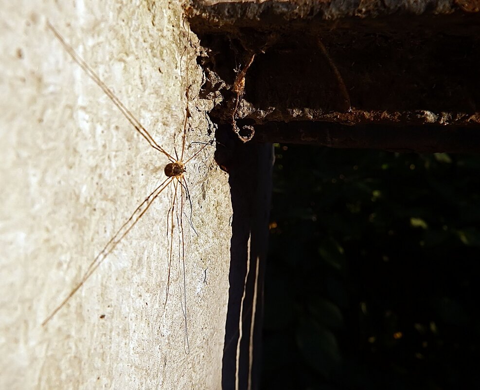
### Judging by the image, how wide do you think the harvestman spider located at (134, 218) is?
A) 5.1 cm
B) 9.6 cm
A)

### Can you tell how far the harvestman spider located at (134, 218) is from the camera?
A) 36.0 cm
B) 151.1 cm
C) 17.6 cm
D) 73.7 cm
C)

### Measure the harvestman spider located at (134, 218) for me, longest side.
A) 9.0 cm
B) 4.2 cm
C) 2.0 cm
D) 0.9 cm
A)

